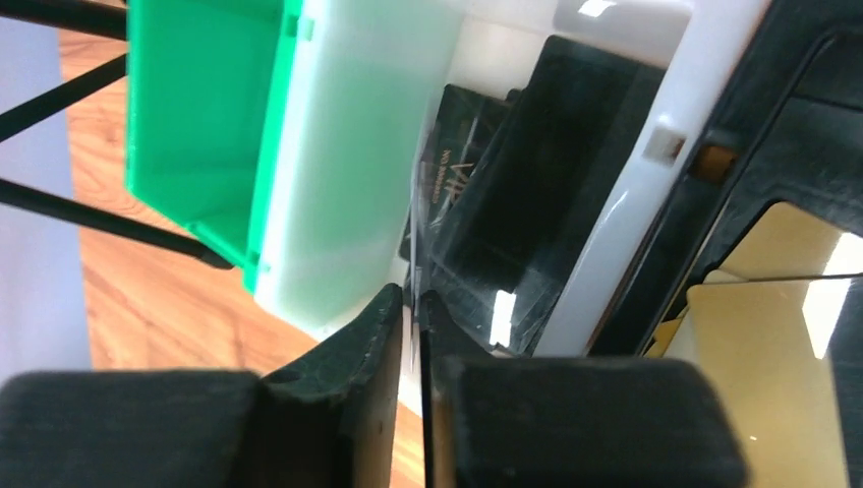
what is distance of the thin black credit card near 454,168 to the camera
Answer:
around 192 mm
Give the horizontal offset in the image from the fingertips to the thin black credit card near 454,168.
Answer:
right 18 mm
